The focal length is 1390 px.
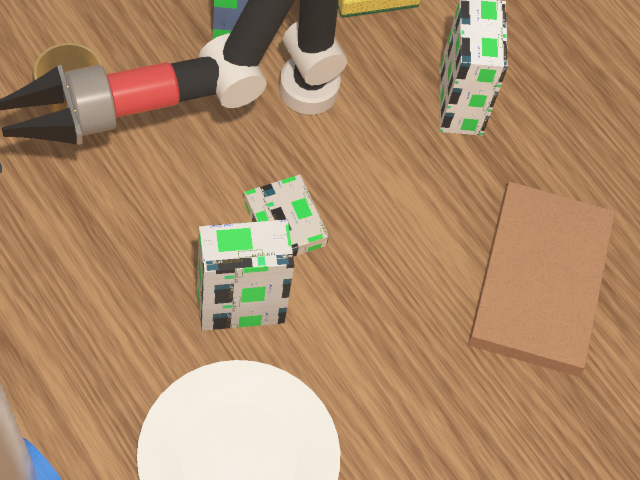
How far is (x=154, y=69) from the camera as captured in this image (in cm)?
157.5

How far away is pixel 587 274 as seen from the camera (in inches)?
66.72

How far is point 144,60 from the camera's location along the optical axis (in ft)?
5.95

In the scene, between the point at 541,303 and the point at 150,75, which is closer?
the point at 150,75

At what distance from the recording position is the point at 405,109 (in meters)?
1.82

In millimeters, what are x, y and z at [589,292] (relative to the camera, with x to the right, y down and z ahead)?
(327, 64, 1683)

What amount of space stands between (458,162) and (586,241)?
0.20m

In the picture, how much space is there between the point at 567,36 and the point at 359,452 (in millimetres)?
671

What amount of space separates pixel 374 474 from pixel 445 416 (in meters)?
0.11

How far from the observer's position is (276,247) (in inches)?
60.05

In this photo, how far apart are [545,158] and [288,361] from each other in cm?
44.5

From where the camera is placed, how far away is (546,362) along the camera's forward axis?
5.411ft

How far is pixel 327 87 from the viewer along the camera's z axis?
5.834 feet

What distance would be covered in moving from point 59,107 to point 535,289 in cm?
62.3

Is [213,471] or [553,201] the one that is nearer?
[213,471]

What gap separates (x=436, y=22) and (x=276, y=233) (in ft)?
1.64

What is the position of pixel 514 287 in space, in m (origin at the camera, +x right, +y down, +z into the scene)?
(0.235, 0.057, 1.677)

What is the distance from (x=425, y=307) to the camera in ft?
5.53

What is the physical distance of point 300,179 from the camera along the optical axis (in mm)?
1722

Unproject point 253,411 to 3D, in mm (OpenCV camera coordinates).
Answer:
(-77, 198, 1599)
